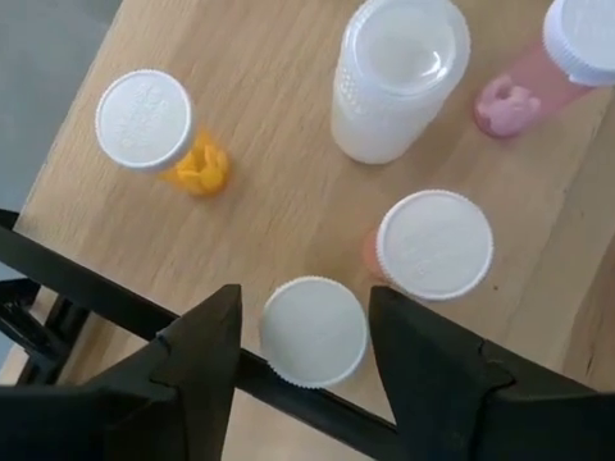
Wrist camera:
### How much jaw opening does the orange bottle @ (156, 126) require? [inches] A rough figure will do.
approx. 1 inch

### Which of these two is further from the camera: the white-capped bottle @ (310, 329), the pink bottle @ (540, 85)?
the pink bottle

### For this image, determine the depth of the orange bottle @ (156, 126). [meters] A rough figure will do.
approx. 0.11 meters

